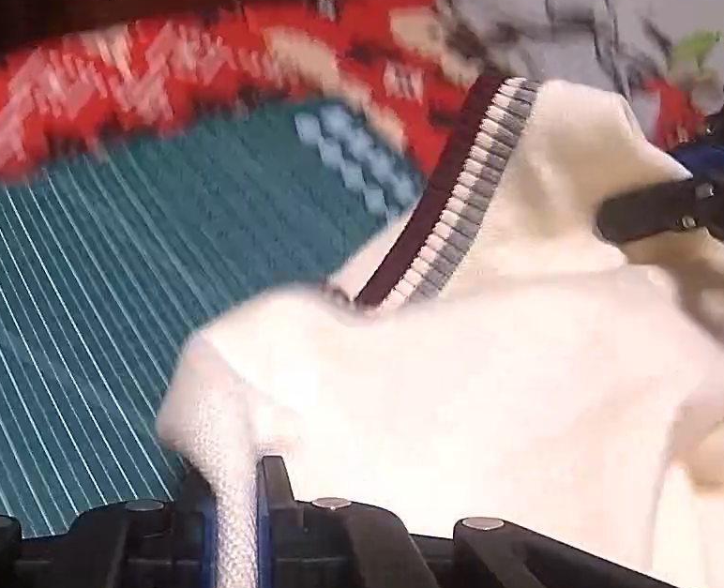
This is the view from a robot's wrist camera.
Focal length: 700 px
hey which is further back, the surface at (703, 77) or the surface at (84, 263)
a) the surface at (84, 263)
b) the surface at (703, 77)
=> b
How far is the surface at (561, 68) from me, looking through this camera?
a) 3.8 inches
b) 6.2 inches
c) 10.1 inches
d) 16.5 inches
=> d
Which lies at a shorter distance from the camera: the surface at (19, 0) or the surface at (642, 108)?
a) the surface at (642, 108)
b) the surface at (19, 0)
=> a
